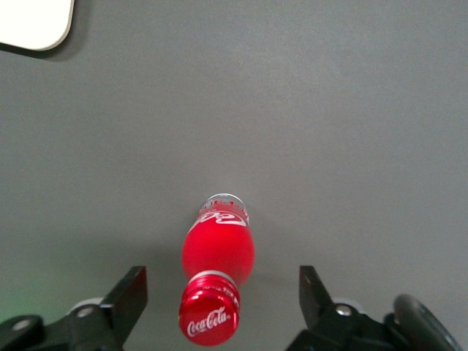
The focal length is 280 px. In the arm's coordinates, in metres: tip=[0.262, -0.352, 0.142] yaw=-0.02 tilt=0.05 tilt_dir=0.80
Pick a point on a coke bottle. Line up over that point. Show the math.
Coke bottle: at (217, 262)
Going straight down, the gripper lands at: (219, 272)
Offset right in the picture ≈ -0.001 m
Offset up in the picture ≈ 0.006 m
Picture right, in the arm's axes = (cos(yaw), sin(yaw)) = (cos(-0.02), sin(-0.02)) = (1.000, -0.020)
Picture up, in the arm's axes = (-sin(yaw), cos(yaw)) = (0.020, 1.000)
Move = offset right × picture right + offset up × picture up = -0.001 × (1.000, -0.020) + 0.006 × (0.020, 1.000) = (-0.001, 0.006) m
Target = tip + move = (0.262, -0.352) + (-0.001, 0.006) = (0.261, -0.346) m
Length of the move = √((-0.001)² + 0.006²) = 0.006 m
Lined up already (within 0.02 m)? 0.006 < 0.02, so yes
